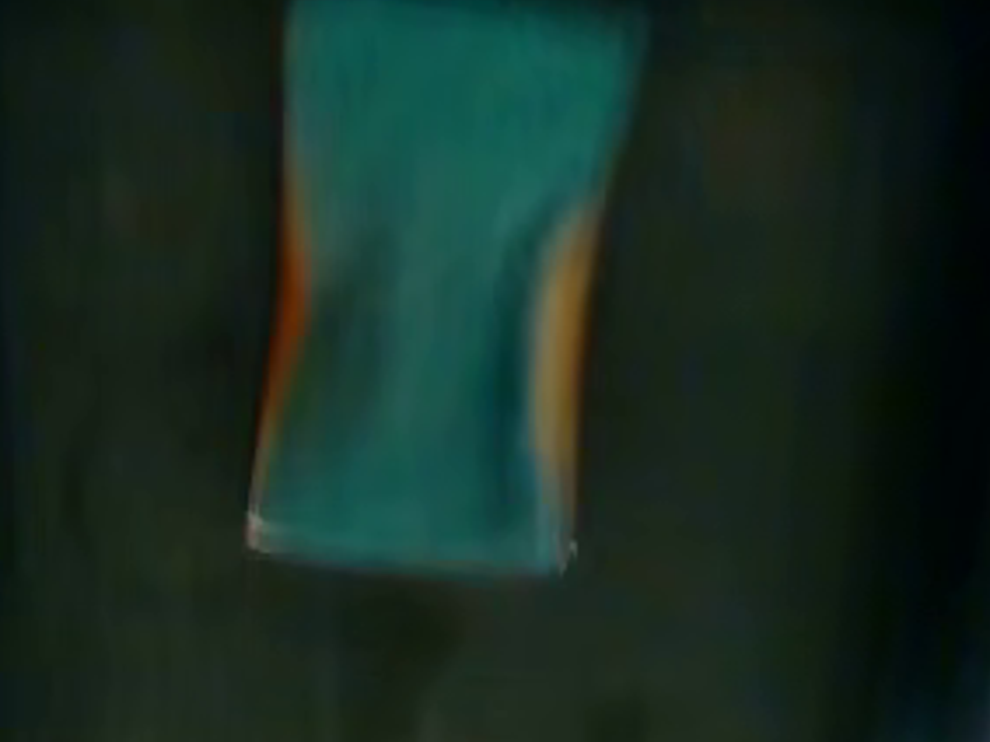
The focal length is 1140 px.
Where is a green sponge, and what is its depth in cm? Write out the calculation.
Pixel: (428, 278)
Edges: (280, 252), (584, 297)
Size in the image = sqrt((584 - 280)^2 + (297 - 252)^2) = 307 px
Physical size ≈ 5.9 cm
Distance from the camera = focal length * physical size / size in the image = 1140 * 5.9 / 307 = 21.9 cm
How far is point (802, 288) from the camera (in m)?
0.23
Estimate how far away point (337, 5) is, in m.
0.21
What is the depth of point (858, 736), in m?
0.25
